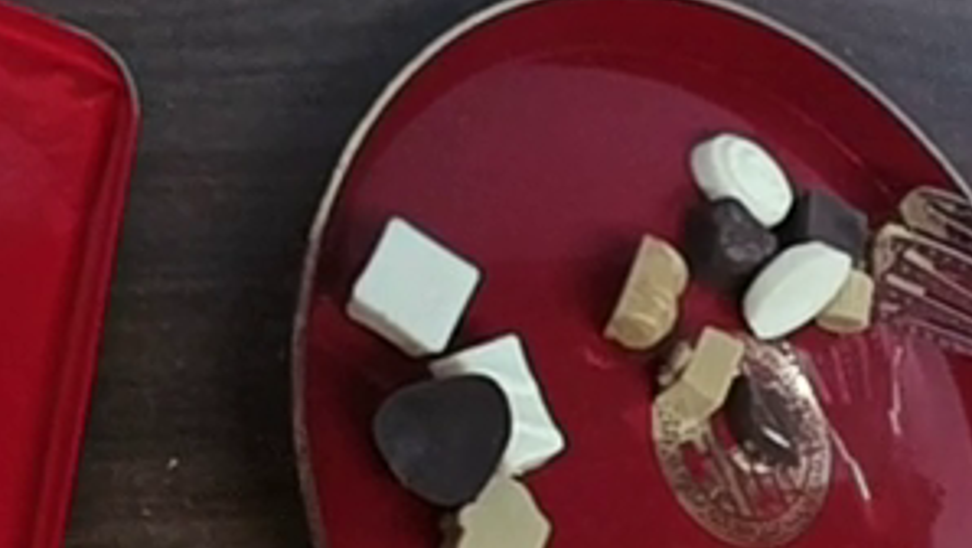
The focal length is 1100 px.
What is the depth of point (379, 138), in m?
0.30
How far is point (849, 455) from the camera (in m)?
0.35
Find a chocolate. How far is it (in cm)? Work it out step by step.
Pixel: (441, 428)
Endpoints: (376, 441), (507, 441)
Size in pixels = 507 - 376 = 131 px
True size ≈ 3.1 cm
Distance from the camera = focal length × true size / size in pixels = 1100 × 3.1 / 131 = 26.0 cm
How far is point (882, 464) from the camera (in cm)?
35.1
